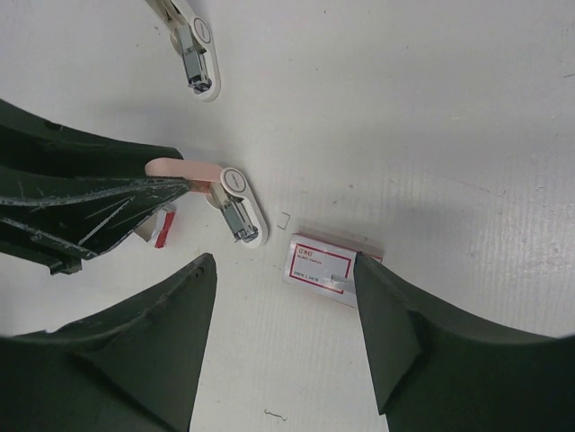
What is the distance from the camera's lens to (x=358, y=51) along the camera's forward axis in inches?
9.84

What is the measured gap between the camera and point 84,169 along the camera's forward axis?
0.746ft

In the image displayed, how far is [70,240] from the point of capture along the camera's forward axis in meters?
0.216

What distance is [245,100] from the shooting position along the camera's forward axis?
0.291 metres

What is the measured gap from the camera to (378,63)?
9.61 inches

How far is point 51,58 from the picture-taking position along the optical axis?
400 millimetres

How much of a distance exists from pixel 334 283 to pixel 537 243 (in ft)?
0.422

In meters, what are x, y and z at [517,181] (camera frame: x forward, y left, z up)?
(0.211, -0.140, 0.023)

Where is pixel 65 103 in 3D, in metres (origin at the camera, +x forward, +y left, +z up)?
(0.393, 0.254, 0.131)

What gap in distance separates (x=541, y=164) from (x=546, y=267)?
2.43 inches

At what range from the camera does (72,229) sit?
0.716ft

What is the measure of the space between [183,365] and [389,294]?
6.3cm

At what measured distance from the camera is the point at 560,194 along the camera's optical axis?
0.203 metres

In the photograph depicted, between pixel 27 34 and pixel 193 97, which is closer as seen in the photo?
pixel 193 97

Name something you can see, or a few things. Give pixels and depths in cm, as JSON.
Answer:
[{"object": "red-and-white scrap", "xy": [162, 225], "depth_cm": 32.3}, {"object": "stapler", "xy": [235, 209], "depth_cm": 27.6}, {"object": "box", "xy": [328, 265], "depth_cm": 25.3}]

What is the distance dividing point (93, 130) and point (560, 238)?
42.0 cm

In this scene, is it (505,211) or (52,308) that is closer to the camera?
(505,211)

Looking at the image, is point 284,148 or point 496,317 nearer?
point 496,317
